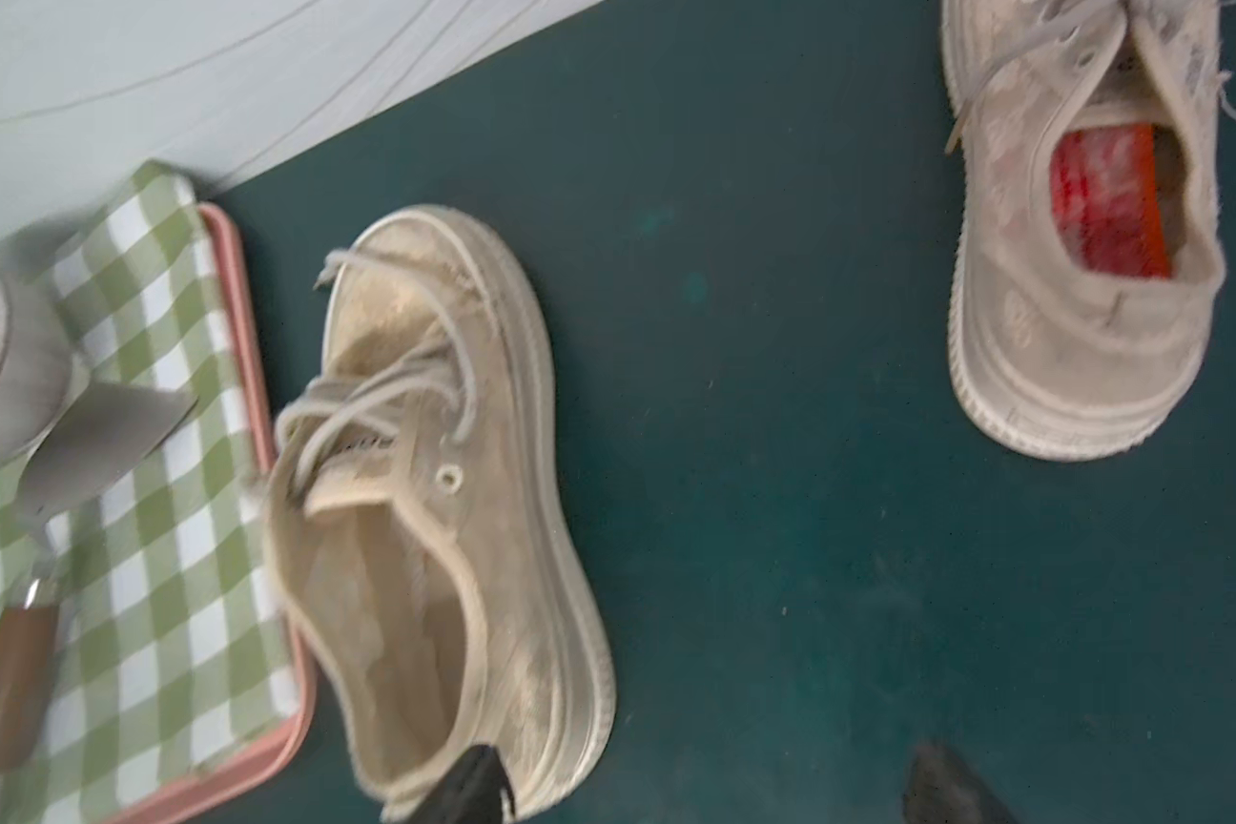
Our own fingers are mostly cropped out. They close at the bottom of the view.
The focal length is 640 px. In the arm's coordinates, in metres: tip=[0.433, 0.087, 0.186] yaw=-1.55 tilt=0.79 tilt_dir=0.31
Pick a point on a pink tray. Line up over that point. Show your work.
Pink tray: at (194, 794)
Spot straight below the gripper: (804, 688)
Gap right in the picture ≈ -0.294 m
Gap up in the picture ≈ -0.055 m
Picture right, in the arm's axes = (cos(yaw), sin(yaw)) = (cos(-1.55), sin(-1.55)) = (0.021, -1.000)
Picture up, in the arm's axes = (-sin(yaw), cos(yaw)) = (1.000, 0.021)
Move = gap right × picture right + gap up × picture up = -0.294 × (0.021, -1.000) + (-0.055) × (1.000, 0.021) = (-0.061, 0.293) m
Goal = tip + move = (0.433, 0.087) + (-0.061, 0.293) = (0.372, 0.380) m
Distance to move = √((-0.061)² + 0.293²) = 0.299 m
Lined up to begin with (within 0.02 m)? 0.299 ≥ 0.02, so no
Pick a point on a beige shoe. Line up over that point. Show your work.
Beige shoe: at (467, 488)
Spot straight below the gripper: (804, 688)
Gap right in the picture ≈ -0.107 m
Gap up in the picture ≈ 0.063 m
Picture right, in the arm's axes = (cos(yaw), sin(yaw)) = (cos(-1.55), sin(-1.55)) = (0.021, -1.000)
Picture up, in the arm's axes = (-sin(yaw), cos(yaw)) = (1.000, 0.021)
Move = gap right × picture right + gap up × picture up = -0.107 × (0.021, -1.000) + 0.063 × (1.000, 0.021) = (0.061, 0.108) m
Goal = tip + move = (0.433, 0.087) + (0.061, 0.108) = (0.494, 0.195) m
Distance to move = √(0.061² + 0.108²) = 0.124 m
Lined up to begin with (within 0.02 m)? 0.124 ≥ 0.02, so no
